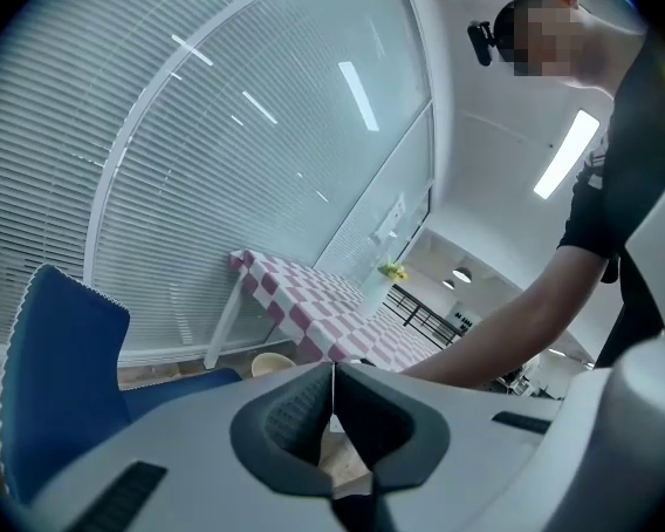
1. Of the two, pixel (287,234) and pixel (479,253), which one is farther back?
Pixel (479,253).
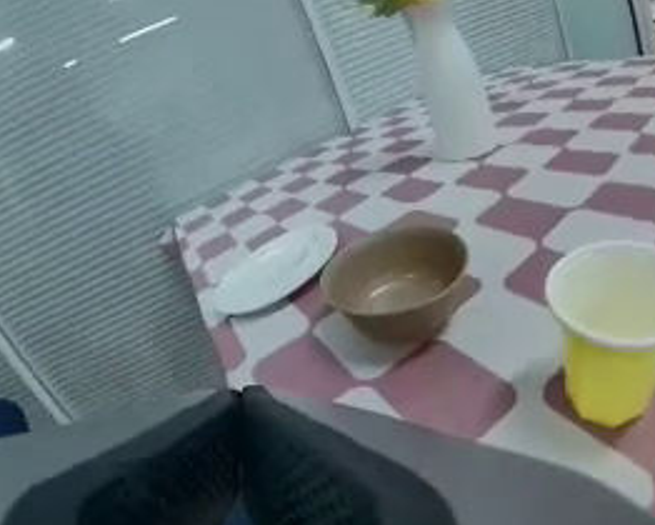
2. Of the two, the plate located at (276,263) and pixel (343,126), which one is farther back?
Pixel (343,126).
